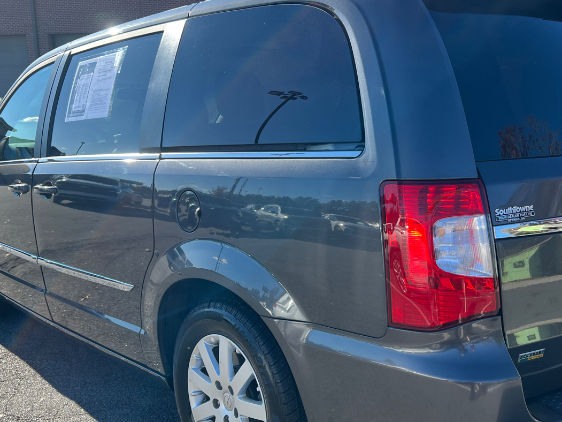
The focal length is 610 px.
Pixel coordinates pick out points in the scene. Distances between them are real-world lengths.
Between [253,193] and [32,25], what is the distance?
27069 mm

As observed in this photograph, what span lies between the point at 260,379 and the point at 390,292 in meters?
0.66

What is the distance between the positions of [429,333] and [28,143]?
296cm

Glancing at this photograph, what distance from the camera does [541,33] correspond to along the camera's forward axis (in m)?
2.11

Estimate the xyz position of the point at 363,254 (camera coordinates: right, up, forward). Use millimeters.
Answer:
(246, -128, 1794)

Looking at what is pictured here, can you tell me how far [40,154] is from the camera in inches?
142

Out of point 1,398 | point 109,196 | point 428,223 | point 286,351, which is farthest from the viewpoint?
point 1,398

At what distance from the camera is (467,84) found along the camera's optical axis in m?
1.84

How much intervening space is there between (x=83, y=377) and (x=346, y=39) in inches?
106

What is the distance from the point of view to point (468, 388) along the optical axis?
5.29ft

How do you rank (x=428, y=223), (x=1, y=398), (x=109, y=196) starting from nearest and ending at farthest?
1. (x=428, y=223)
2. (x=109, y=196)
3. (x=1, y=398)

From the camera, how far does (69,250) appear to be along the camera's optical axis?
3.22 m

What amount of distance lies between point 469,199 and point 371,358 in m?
0.55

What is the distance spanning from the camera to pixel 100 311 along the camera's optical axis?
308 centimetres

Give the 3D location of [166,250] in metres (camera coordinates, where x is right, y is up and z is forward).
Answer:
(-0.46, -0.16, 2.54)

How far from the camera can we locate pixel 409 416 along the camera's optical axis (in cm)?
173

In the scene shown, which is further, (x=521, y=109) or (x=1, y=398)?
(x=1, y=398)

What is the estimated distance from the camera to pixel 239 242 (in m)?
2.19

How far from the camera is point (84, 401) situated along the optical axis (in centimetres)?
337

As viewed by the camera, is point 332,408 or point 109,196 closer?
point 332,408

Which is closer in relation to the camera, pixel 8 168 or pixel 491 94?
pixel 491 94

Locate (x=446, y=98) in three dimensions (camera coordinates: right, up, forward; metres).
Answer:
(0.49, 0.33, 1.78)

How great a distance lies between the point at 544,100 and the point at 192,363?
1667 millimetres
